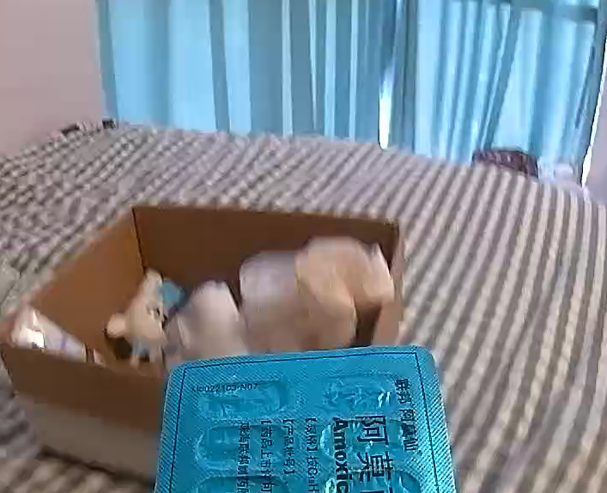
Determine the additional camera distance of the point at (441, 36) over the box near (86, 392). In inches, please. Just the number. Answer: 75.5
Determine the additional camera distance of the point at (506, 295) over the point at (251, 234). In inches, please. Just the number. Answer: 2.4
Determine the additional camera distance of the point at (574, 338) over the point at (136, 391). In inches, please. Just the number. Answer: 5.9
